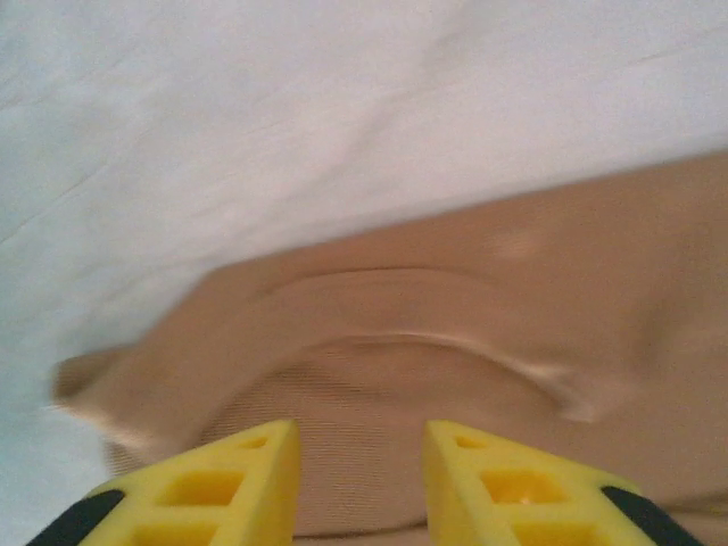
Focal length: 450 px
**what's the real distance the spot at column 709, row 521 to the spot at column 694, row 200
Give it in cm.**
13.9cm

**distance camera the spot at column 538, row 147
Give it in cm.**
17.0cm

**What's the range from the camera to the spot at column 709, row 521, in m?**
0.192m

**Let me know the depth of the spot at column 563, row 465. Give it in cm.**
6.9cm

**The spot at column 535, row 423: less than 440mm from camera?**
Yes

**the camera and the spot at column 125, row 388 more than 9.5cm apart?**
Yes

